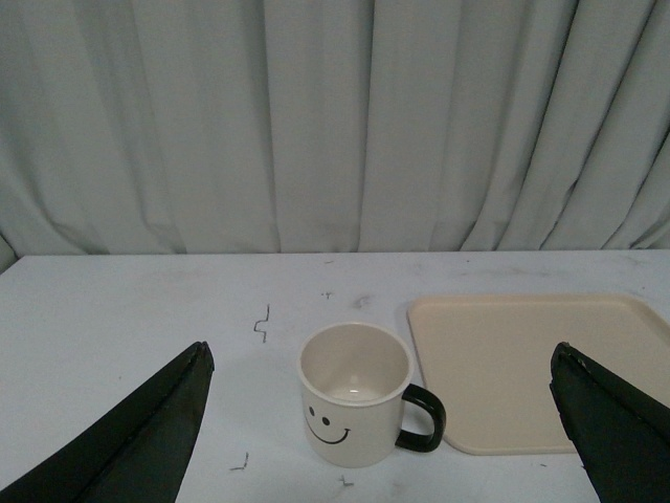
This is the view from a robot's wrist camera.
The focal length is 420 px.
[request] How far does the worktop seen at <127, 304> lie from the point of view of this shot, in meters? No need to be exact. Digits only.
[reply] 0.54
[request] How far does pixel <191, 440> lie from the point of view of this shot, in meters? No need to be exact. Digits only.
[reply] 0.09
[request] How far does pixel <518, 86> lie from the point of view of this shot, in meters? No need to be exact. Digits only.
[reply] 0.49
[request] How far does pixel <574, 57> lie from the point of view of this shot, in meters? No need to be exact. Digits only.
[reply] 0.47
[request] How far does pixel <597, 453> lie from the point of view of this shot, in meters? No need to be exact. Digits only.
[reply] 0.08
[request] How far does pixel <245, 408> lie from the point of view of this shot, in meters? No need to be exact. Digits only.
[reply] 0.40
